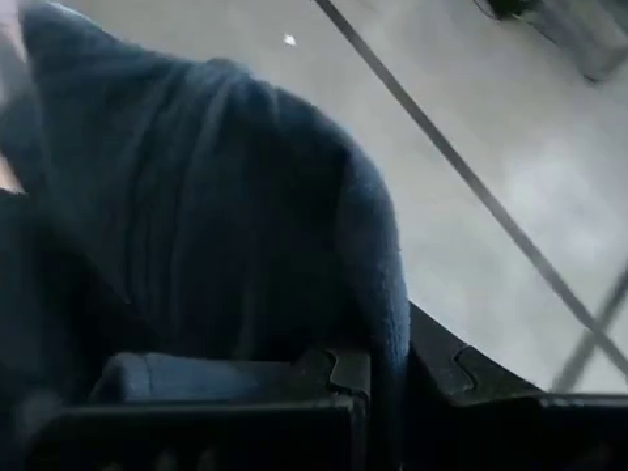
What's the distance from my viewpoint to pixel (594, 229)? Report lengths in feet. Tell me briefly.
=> Approximately 6.0 feet.
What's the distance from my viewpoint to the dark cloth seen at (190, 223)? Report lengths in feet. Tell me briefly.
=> Approximately 0.3 feet.
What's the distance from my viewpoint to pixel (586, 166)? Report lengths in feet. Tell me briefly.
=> Approximately 6.5 feet.
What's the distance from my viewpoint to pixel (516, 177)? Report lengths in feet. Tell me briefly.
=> Approximately 5.8 feet.
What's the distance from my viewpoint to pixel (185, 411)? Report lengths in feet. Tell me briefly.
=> Approximately 0.1 feet.
